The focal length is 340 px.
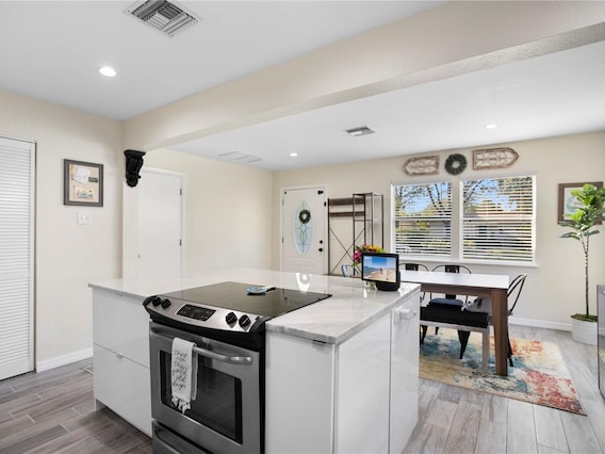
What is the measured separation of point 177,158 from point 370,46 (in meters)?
3.52

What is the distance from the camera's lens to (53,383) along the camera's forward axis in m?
2.77

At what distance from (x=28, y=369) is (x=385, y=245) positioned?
185 inches

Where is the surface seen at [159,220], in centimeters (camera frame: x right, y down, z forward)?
(-193, -9, 446)

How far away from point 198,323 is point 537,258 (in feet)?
14.9

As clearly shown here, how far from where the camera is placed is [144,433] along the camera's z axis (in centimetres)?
202

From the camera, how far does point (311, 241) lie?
628 cm

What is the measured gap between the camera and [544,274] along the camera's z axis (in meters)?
4.37

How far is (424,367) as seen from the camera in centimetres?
316

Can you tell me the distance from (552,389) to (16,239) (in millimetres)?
4648

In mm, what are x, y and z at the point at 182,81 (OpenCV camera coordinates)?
(-953, -1155, 2645)

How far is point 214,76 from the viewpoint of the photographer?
8.35ft

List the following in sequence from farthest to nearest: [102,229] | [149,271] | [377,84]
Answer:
[149,271] → [102,229] → [377,84]

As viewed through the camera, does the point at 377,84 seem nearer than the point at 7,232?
Yes

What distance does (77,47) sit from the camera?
2.14 metres

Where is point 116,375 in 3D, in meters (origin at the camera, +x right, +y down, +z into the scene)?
(-1.19, 0.95, 2.12)

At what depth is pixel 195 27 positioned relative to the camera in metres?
1.95

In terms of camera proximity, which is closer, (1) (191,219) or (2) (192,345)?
(2) (192,345)

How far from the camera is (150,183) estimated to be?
4.37 metres

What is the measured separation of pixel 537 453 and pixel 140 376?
7.65ft

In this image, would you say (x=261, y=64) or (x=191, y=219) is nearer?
(x=261, y=64)

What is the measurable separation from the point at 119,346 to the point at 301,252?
14.6 feet

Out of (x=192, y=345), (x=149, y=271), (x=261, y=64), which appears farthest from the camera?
(x=149, y=271)
